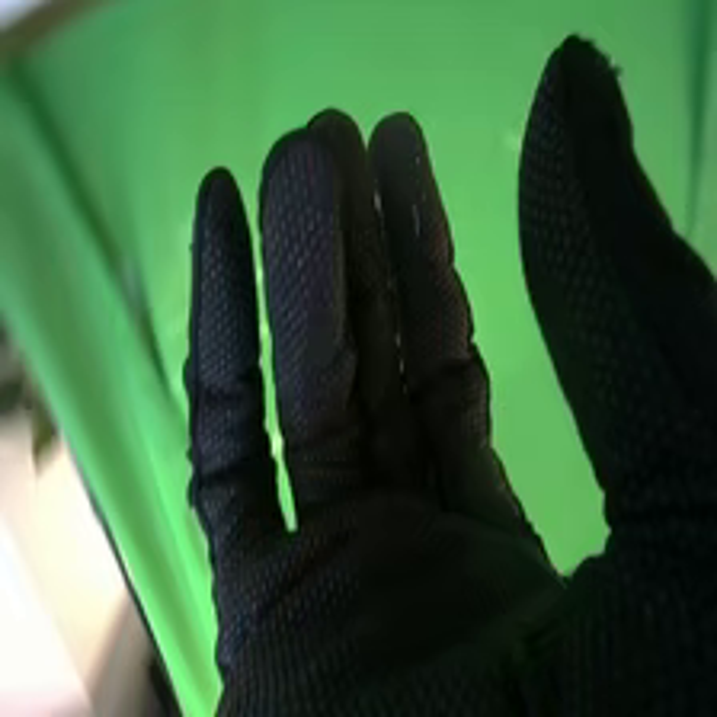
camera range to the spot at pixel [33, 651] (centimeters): 276.9
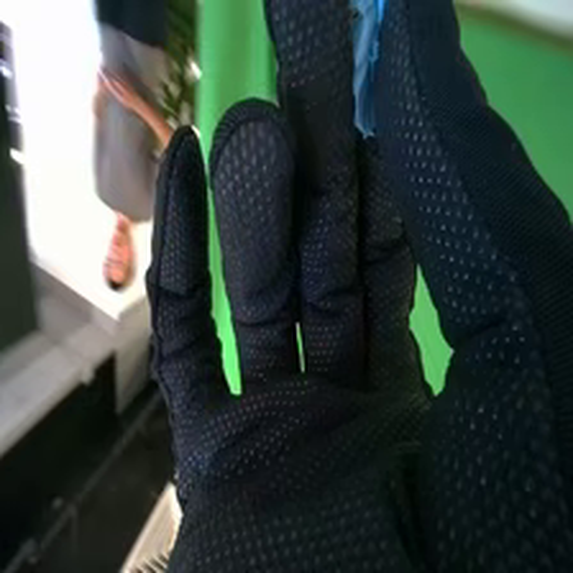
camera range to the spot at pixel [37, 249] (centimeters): 324.7
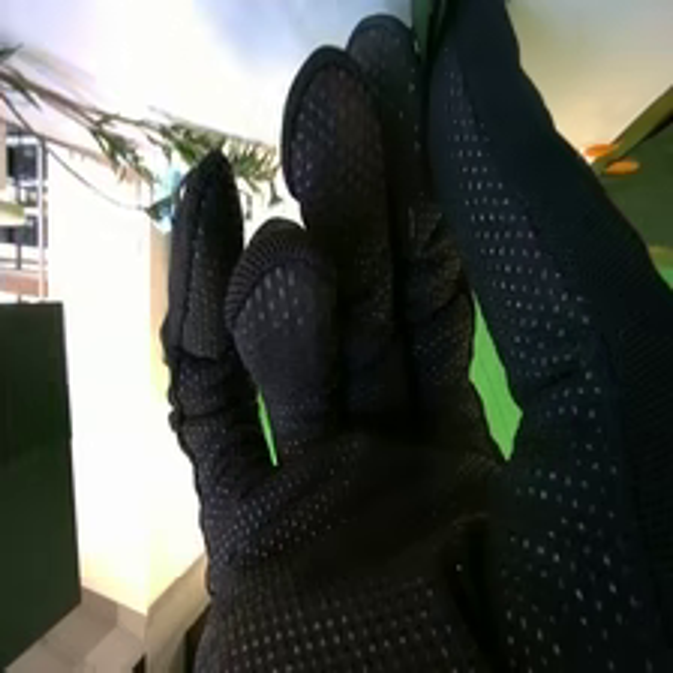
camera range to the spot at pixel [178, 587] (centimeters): 361.6
